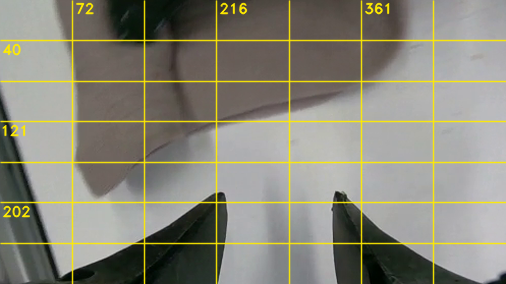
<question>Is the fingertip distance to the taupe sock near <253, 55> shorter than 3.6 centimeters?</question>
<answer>no</answer>
